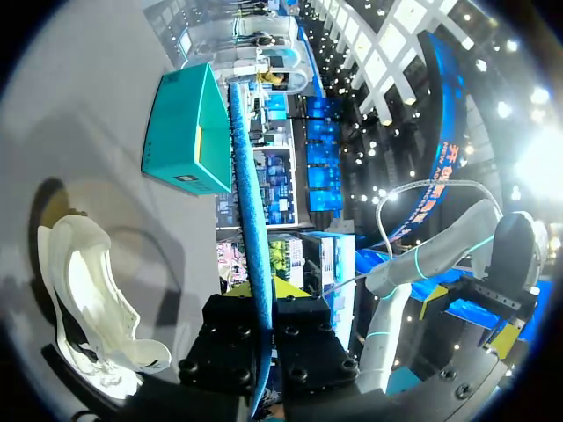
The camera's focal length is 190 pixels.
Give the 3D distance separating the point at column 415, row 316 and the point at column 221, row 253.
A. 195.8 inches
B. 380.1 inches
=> A
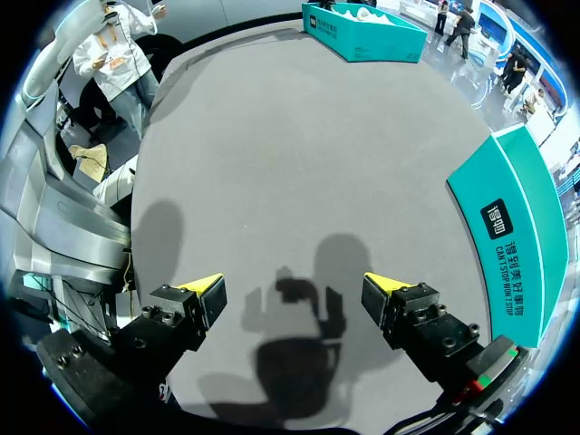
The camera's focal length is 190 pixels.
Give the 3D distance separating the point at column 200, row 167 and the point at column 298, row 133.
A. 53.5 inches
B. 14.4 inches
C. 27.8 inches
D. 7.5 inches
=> D
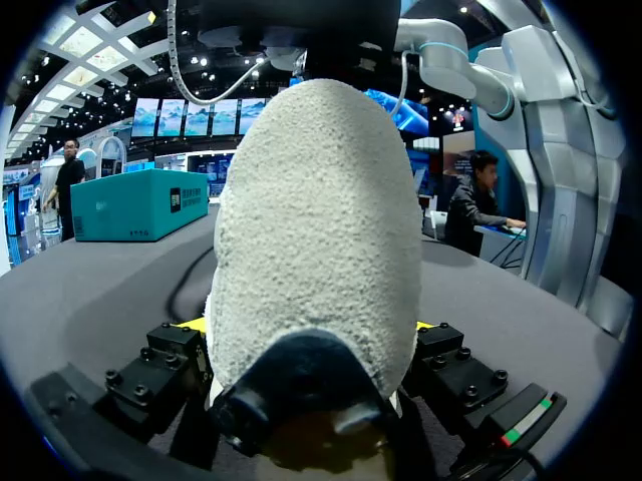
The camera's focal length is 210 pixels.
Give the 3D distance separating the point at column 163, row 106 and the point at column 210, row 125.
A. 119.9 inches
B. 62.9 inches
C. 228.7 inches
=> B
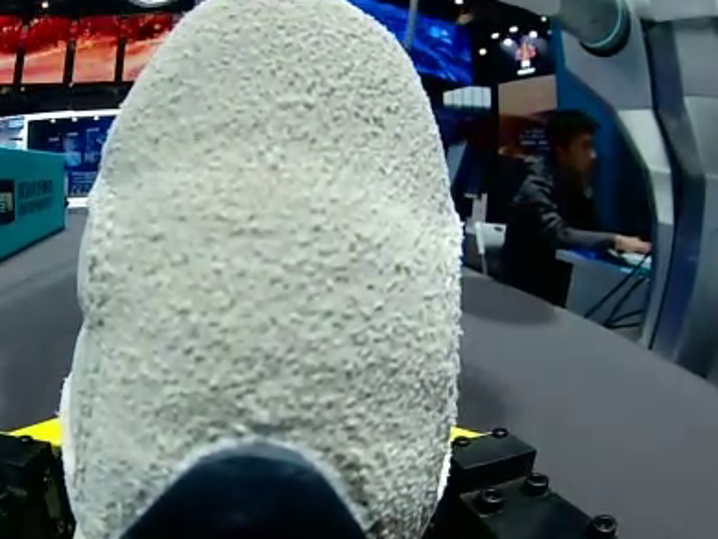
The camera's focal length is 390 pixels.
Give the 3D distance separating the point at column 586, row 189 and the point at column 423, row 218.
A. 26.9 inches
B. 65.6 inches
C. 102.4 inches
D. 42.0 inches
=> B
